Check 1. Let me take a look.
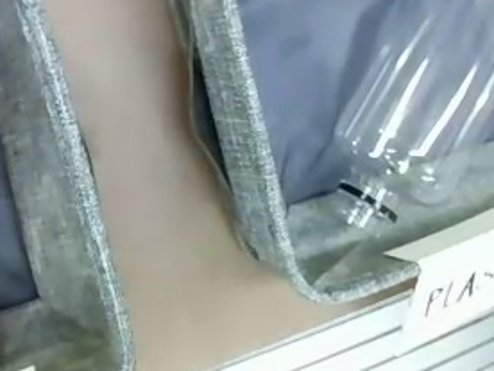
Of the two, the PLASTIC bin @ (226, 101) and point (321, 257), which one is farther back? It would be point (321, 257).
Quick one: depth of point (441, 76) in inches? Looks like 17.2 in.
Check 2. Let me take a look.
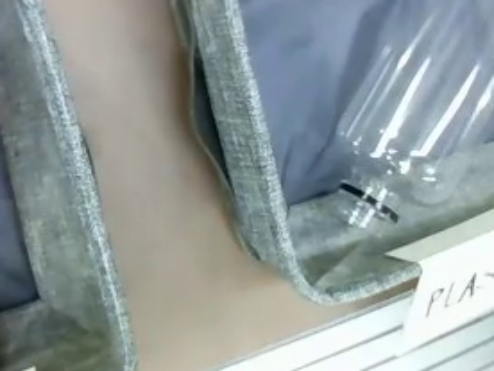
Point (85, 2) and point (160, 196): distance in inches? 4.9 in
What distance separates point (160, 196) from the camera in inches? Looks like 15.4 in.
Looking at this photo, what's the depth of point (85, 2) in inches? About 14.2 in from the camera.
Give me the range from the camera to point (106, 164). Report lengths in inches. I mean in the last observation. I'd say 14.9 in.
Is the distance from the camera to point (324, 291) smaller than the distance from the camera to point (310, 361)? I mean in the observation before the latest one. yes
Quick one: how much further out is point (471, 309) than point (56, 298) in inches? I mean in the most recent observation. It's 2.3 in deeper.
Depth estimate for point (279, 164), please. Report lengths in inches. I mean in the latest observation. 15.8 in or so.
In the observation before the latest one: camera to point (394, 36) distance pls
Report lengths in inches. The camera is 16.6 in from point (394, 36).
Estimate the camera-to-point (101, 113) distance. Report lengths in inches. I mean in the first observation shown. 14.7 in, roughly.
